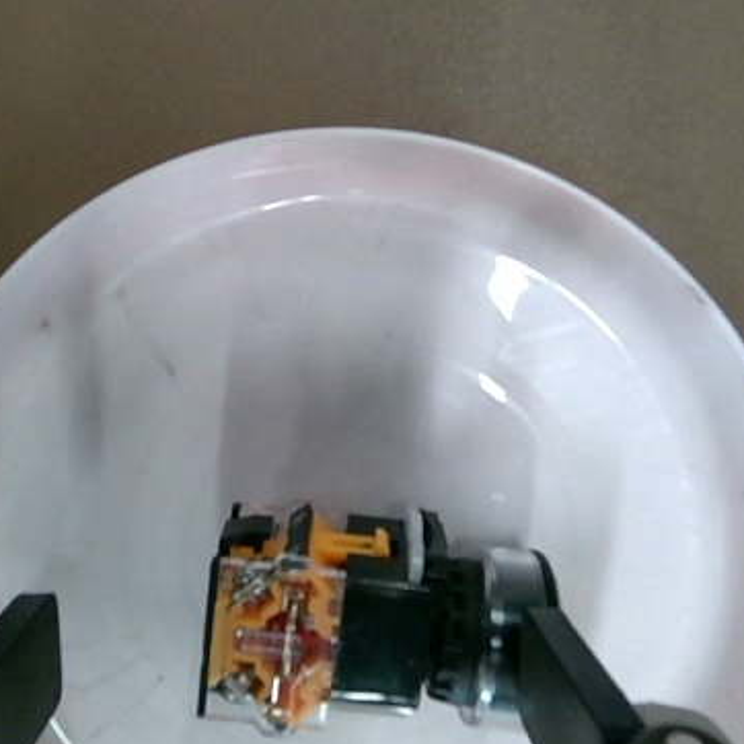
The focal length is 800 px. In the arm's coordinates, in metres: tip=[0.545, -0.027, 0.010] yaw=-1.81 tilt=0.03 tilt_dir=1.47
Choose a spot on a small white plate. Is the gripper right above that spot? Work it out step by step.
Small white plate: pixel (336, 317)
Going straight down, the gripper lands at: (300, 619)
Error right in the image ≈ 0.008 m
Error up in the image ≈ 0.062 m
Image right, in the arm's axes = (cos(yaw), sin(yaw)) = (cos(-1.81), sin(-1.81)) = (-0.237, -0.972)
Image up, in the arm's axes = (-sin(yaw), cos(yaw)) = (0.972, -0.237)
Move = error right × image right + error up × image up = 0.008 × (-0.237, -0.972) + 0.062 × (0.972, -0.237) = (0.058, -0.022) m
New position = tip + move = (0.545, -0.027) + (0.058, -0.022) = (0.603, -0.049) m
Length of the move = √(0.058² + (-0.022)²) = 0.062 m
Lined up (within 0.02 m)? 0.062 ≥ 0.02, so no
